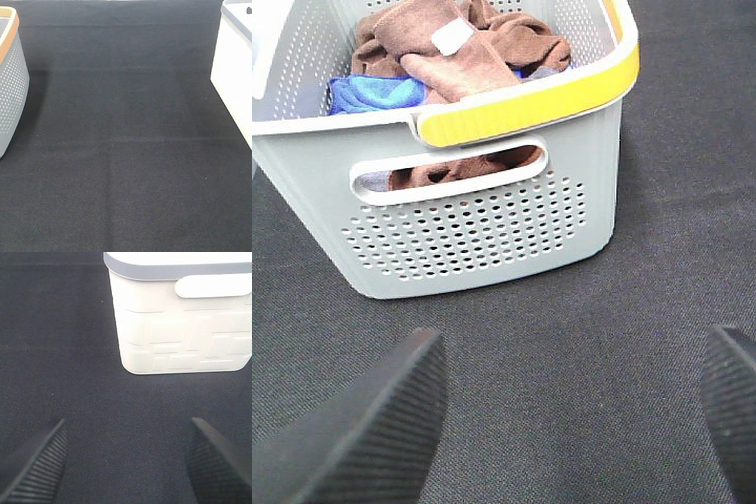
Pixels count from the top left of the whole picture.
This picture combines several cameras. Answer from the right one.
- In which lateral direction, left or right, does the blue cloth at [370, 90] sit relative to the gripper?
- Left, as far as I can tell.
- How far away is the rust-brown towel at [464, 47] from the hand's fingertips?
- 15.9 in.
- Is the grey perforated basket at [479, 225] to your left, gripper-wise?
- Yes
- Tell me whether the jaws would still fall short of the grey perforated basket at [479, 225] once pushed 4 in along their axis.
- Yes
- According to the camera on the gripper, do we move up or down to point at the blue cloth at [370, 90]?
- Needs to go up.
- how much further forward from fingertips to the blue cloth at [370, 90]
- About 15.7 in along the axis.
